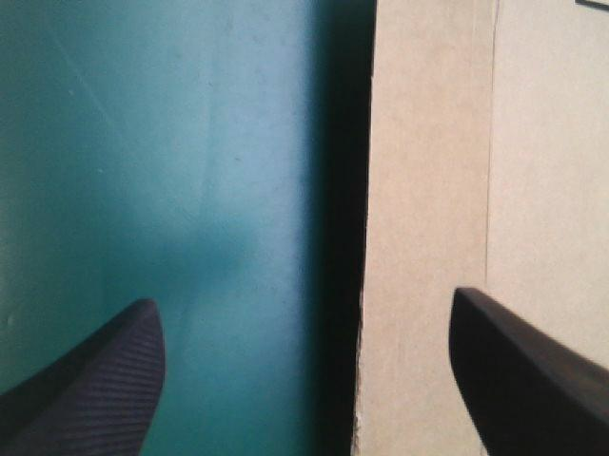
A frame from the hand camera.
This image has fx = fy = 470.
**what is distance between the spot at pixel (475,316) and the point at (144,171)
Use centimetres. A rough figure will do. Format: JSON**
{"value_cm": 15}

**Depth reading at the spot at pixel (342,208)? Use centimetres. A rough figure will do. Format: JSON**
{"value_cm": 23}

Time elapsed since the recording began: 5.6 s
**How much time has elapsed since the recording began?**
The time elapsed since the recording began is 5.6 s.

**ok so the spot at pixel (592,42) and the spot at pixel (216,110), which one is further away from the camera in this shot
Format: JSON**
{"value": "spot at pixel (592,42)"}

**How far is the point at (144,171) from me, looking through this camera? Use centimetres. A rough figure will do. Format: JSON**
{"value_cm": 20}

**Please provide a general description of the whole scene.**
A plain brown cardboard object, resembling part of a box, occupies the right side of the view, with a smooth teal surface to its left. A dark shadowed strip runs along the boundary between them. Two dark gripper fingers extend into the view from the bottom corners.

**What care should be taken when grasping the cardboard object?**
Grip gently to avoid crushing it.

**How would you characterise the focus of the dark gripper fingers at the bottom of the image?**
The gripper fingers appear blurred and out of focus.

